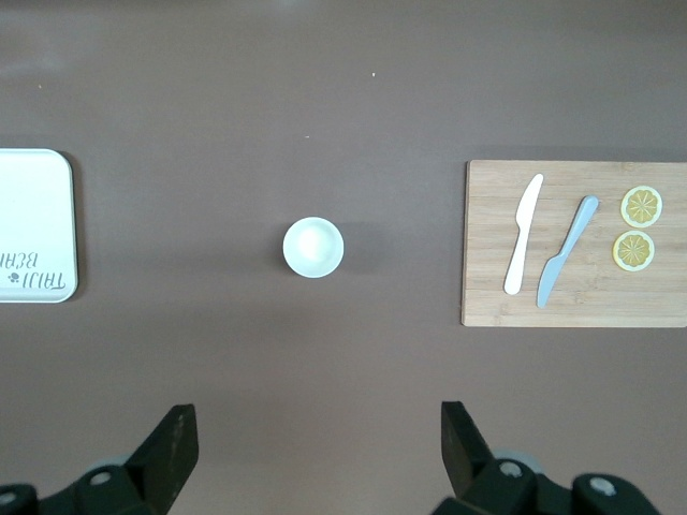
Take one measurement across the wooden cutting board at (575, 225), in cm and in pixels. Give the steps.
Actual size ~ 23.6 cm
Endpoints: (574, 326), (576, 162)
Size in the image = sqrt((576 - 574)**2 + (326 - 162)**2) = 164 px
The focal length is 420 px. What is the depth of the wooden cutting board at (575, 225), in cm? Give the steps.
Distance from the camera = focal length * actual size / size in the image = 420 * 23.6 / 164 = 60.4 cm
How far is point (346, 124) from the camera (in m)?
0.587
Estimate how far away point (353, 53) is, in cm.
57.7
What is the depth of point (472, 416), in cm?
62.8
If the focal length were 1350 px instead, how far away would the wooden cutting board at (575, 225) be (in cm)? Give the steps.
Distance from the camera = focal length * actual size / size in the image = 1350 * 23.6 / 164 = 194.3 cm
